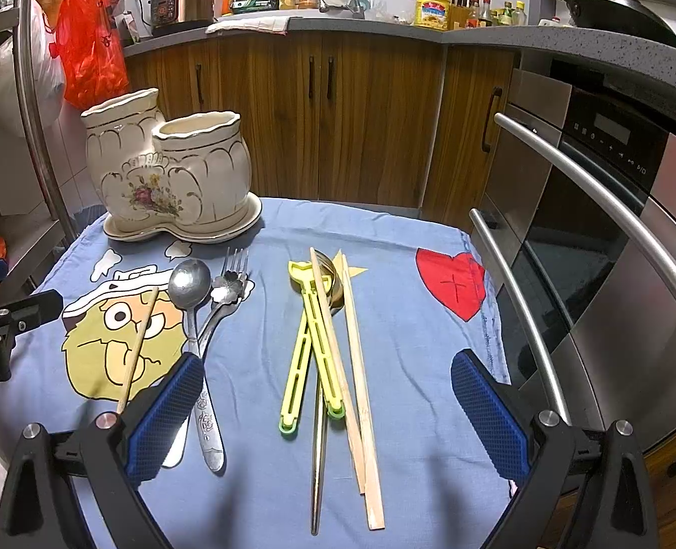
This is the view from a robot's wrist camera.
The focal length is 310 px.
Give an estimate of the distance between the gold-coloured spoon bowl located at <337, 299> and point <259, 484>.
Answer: It comes to 14.5 cm.
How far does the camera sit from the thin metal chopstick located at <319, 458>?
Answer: Approximately 14.9 cm.
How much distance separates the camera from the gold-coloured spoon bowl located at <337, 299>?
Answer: Depth: 23.7 cm.
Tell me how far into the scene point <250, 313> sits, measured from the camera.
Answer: It's 22.7 cm away.
